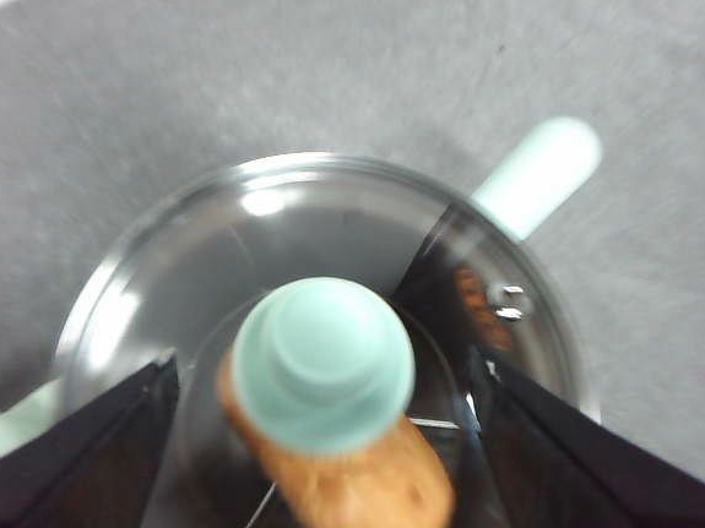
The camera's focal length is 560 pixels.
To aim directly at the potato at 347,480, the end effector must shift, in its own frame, down.
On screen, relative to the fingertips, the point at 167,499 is lower.
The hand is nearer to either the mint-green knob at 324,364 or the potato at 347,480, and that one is the mint-green knob.
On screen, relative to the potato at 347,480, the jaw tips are higher.
